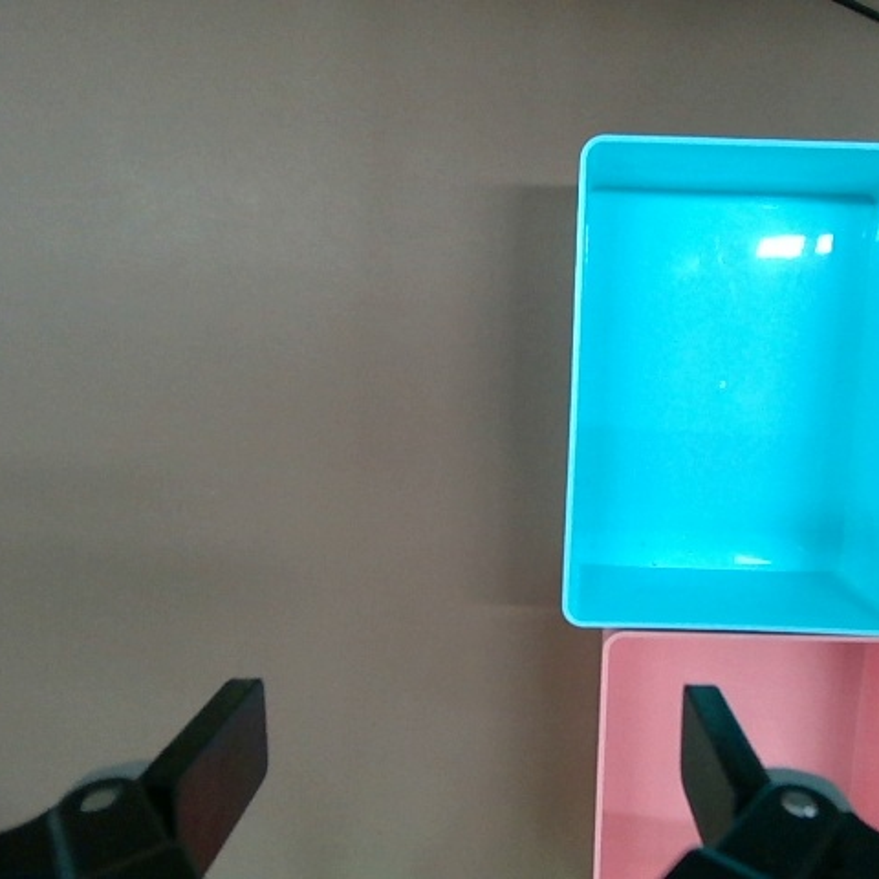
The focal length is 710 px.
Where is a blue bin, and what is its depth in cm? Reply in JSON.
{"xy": [764, 282], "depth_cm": 54.8}
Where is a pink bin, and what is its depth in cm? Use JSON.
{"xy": [845, 709], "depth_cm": 59.6}
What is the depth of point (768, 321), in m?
0.552
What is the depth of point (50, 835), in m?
0.100
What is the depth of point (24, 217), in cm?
55.1
